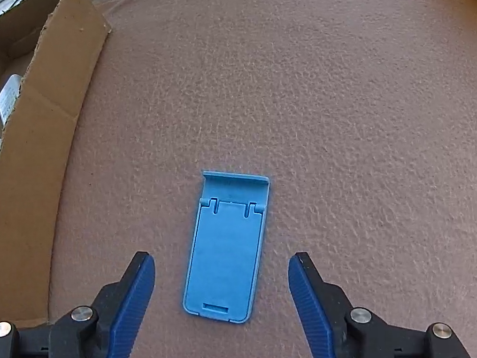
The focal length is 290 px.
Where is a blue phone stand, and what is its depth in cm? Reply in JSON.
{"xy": [226, 247], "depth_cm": 14.8}
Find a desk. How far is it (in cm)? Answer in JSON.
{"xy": [384, 138], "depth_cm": 14.6}
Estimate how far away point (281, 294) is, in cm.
13.9
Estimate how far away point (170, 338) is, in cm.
14.5
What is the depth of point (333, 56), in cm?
16.6
